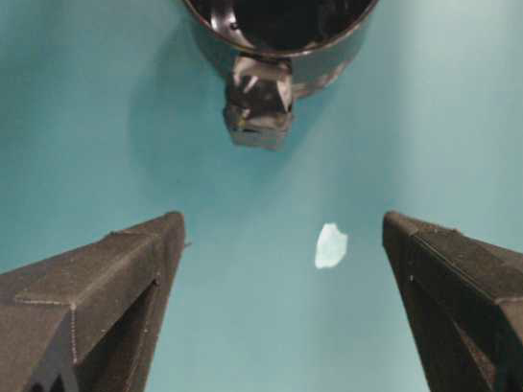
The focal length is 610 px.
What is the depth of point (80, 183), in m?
0.253
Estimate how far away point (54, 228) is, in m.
0.251
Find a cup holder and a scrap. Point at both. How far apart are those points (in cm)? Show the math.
Cup holder: at (279, 7), depth ≈ 25.5 cm
Scrap: at (331, 246), depth ≈ 25.3 cm
Gap in the image plane ≈ 10.2 cm
Depth gap = 25.5 − 25.3 = 0.2 cm
Total distance = √(gap in the image plane² + depth gap²) = √(10.2² + 0.2²) = 10.2 cm
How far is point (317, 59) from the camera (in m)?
0.208
